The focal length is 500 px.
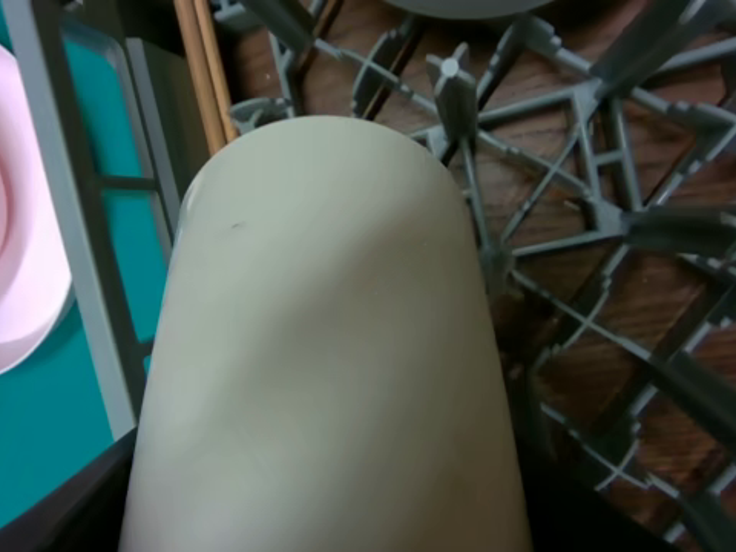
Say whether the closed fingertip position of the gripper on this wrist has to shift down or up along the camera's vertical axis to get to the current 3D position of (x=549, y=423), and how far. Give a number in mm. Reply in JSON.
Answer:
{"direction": "down", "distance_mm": 23}

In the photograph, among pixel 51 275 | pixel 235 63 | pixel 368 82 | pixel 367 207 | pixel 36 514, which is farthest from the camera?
pixel 51 275

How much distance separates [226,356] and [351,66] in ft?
0.57

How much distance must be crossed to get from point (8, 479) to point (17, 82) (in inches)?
8.95

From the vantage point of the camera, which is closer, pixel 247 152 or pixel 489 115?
pixel 247 152

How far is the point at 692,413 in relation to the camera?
154mm

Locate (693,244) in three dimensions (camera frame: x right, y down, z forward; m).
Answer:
(0.080, -0.008, 0.130)

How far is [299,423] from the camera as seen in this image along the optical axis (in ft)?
0.20

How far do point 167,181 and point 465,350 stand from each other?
133mm

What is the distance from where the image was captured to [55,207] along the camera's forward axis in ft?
0.44

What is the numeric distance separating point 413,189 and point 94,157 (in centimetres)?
21.8

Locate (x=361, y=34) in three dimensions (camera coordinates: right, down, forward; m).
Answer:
(-0.003, -0.102, 0.209)

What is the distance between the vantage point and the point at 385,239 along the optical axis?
0.08m

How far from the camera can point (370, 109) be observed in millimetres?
208

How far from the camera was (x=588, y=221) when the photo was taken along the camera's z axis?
19.3cm

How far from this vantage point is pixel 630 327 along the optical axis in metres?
0.20

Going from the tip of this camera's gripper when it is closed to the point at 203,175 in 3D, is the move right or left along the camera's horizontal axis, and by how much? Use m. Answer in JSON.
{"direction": "left", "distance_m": 0.024}

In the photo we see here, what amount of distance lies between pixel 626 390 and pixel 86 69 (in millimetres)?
286

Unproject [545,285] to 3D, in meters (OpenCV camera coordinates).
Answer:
(0.070, 0.004, 0.204)

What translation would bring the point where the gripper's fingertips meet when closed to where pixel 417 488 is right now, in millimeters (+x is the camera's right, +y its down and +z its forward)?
(15, -8, -32)

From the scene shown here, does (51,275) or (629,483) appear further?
(51,275)

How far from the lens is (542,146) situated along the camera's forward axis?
0.20m

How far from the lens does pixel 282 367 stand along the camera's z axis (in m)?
0.07

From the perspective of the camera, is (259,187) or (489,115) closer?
(259,187)

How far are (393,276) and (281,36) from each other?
0.14m

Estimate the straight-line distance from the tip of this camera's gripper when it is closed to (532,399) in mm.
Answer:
117

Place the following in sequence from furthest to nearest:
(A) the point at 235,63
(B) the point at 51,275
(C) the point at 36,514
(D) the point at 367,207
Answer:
(B) the point at 51,275 → (A) the point at 235,63 → (D) the point at 367,207 → (C) the point at 36,514
